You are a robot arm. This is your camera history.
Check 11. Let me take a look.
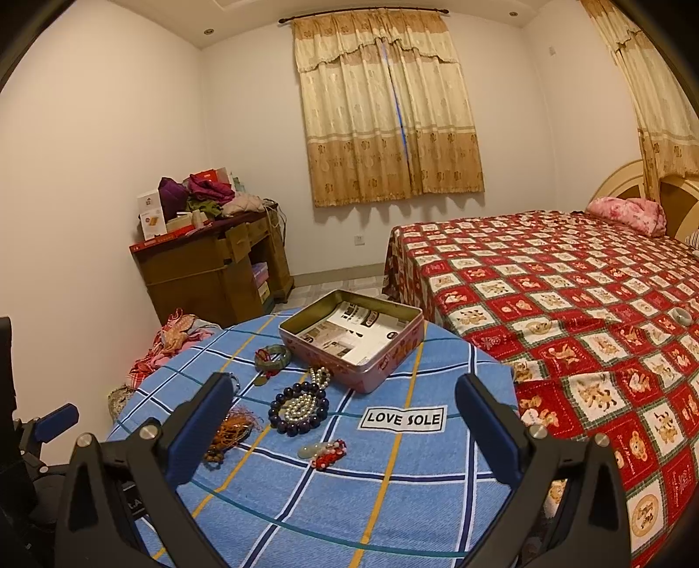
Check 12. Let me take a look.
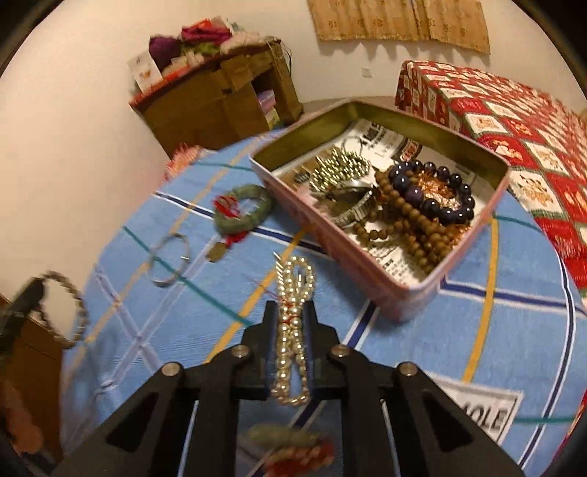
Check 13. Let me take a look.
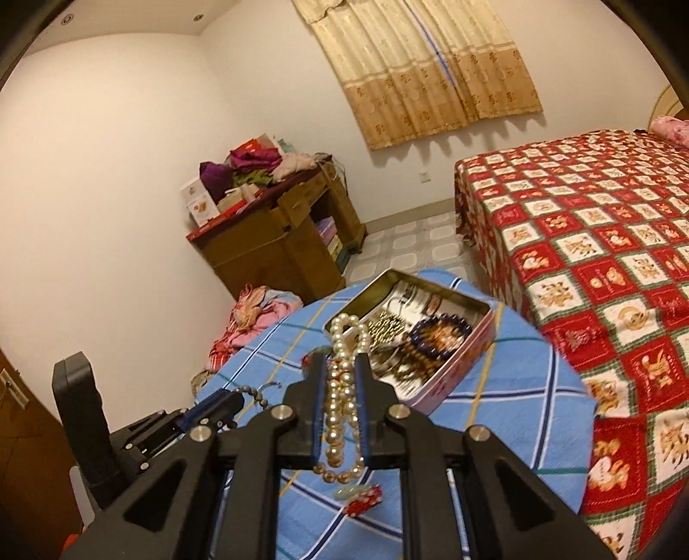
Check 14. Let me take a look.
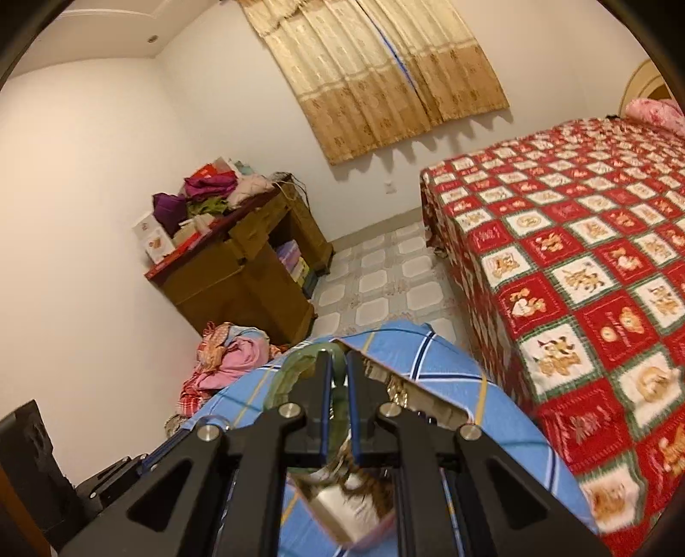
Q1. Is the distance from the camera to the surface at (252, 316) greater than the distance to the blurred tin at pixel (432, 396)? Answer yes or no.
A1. Yes.

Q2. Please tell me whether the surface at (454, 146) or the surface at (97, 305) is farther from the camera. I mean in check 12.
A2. The surface at (97, 305).

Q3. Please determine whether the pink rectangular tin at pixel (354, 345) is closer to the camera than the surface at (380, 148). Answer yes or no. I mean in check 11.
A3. Yes.

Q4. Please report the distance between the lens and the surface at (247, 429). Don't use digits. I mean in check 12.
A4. Eleven centimetres.

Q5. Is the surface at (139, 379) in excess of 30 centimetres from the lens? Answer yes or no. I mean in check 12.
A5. No.

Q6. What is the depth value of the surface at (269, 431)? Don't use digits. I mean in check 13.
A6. Seven centimetres.

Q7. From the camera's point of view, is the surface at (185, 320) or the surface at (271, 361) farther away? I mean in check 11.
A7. The surface at (185, 320).

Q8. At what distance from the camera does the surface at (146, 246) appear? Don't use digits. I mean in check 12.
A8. Twenty-five centimetres.

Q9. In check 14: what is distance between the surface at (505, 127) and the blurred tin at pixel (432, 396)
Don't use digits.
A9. Two hundred twenty centimetres.

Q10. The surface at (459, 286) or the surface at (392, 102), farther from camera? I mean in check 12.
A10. The surface at (392, 102).

